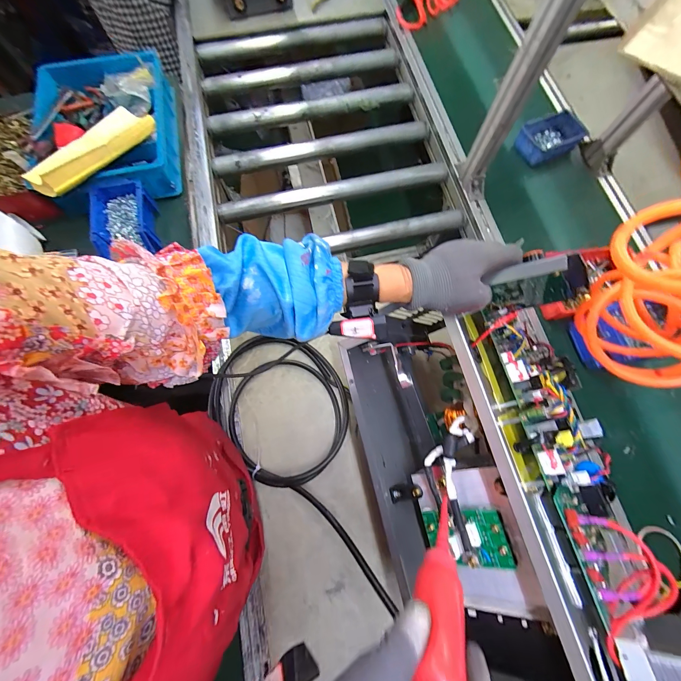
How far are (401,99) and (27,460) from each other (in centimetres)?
109.0

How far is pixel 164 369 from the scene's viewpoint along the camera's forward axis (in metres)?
0.278

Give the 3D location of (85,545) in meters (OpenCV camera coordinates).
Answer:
(-0.144, 0.116, 0.168)

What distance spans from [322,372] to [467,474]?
1.001 ft

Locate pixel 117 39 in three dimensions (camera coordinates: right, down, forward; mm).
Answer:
(-655, -885, 869)

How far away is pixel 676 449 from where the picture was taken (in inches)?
22.84

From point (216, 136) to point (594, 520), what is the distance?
109.4cm

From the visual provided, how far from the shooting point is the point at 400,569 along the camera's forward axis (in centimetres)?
40.1

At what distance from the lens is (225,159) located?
752 millimetres

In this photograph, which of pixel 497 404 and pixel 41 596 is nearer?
pixel 41 596

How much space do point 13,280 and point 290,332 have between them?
214 millimetres

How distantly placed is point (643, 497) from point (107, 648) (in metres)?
0.793

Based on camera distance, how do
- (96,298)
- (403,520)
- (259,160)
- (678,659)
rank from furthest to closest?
(259,160), (403,520), (678,659), (96,298)

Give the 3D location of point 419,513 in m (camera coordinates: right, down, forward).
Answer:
(0.109, 0.239, 0.409)

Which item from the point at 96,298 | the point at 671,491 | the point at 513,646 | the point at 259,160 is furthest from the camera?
the point at 259,160

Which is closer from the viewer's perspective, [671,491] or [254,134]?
[671,491]

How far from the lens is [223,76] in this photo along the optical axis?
829mm

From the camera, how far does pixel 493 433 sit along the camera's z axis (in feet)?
1.204

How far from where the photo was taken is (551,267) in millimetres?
295

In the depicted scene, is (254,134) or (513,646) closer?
(513,646)

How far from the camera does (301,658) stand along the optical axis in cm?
28.3

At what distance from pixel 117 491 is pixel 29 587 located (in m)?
0.054

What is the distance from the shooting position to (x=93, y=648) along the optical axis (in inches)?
6.19
